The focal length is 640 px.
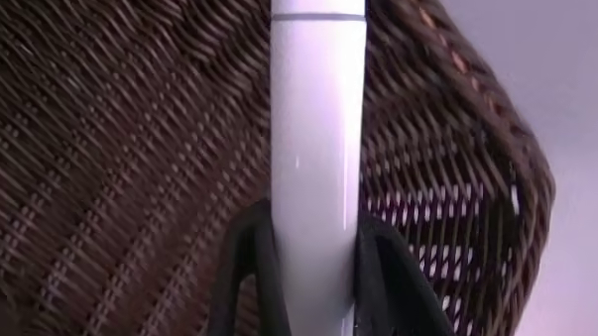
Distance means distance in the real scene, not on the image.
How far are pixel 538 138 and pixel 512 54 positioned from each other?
0.140ft

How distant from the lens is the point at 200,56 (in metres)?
0.288

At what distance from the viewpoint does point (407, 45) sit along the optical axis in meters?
0.242

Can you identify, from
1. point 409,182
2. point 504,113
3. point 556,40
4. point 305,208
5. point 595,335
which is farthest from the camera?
point 595,335

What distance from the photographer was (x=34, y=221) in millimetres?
234

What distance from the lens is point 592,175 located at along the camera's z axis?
27.0 cm

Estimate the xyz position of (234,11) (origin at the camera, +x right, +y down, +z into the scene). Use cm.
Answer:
(-2.7, -6.2, 26.6)

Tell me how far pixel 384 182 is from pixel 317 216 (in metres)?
0.186

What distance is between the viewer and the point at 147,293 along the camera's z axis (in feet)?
0.847

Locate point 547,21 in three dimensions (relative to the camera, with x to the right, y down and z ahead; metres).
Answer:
(0.084, -0.049, 0.228)

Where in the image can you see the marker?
(318,129)

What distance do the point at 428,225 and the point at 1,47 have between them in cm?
18.7

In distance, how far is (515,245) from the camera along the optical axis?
0.253m

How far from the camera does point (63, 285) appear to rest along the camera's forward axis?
9.30 inches

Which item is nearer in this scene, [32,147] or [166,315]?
[32,147]

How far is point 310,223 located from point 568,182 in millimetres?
200

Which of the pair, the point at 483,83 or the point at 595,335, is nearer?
the point at 483,83

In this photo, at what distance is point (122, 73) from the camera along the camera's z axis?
27.0 cm
